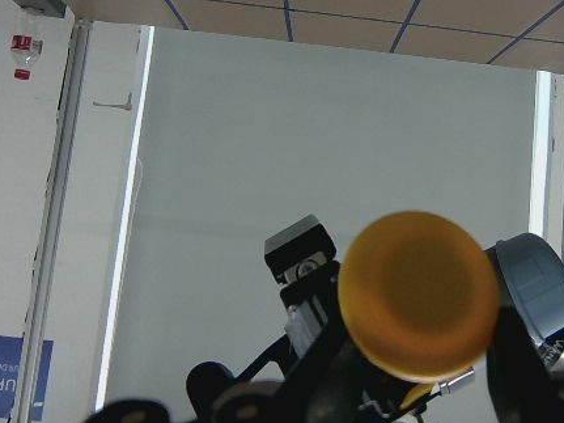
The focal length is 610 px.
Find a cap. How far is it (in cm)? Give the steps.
Location: (418, 286)
Edge pixels: (358, 236), (478, 356)
Size in pixels = sqrt((478 - 358)^2 + (356 - 236)^2) = 170 px
Physical size ≈ 3.9 cm
Depth = focal length * physical size / size in pixels = 610 * 3.9 / 170 = 14.0 cm
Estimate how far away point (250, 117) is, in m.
2.542
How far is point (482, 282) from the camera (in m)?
0.147
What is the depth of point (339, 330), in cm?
14.4
